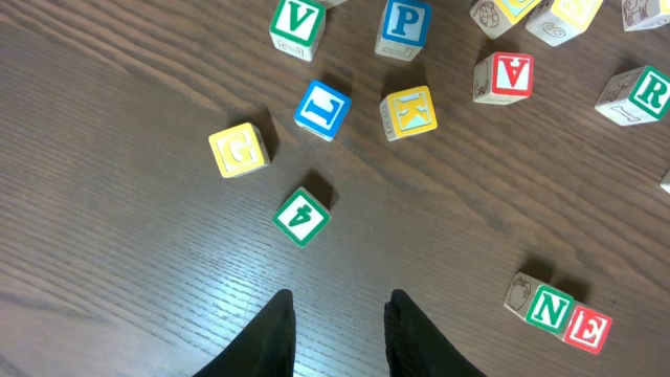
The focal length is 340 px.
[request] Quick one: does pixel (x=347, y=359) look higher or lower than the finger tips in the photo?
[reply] lower
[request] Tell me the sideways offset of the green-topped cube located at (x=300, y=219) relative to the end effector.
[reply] 2.4 cm left
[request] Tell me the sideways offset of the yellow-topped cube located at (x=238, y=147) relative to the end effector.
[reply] 6.6 cm left
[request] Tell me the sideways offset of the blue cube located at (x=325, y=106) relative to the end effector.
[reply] 0.8 cm left
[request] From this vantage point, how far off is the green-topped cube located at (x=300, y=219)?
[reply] 23.2 cm
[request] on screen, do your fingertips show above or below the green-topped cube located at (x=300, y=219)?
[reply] below
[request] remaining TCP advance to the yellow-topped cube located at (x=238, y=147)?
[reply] 14.5 cm
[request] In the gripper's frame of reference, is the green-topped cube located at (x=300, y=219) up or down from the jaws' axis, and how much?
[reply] 4.9 cm down
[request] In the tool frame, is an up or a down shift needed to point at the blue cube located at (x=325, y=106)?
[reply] up
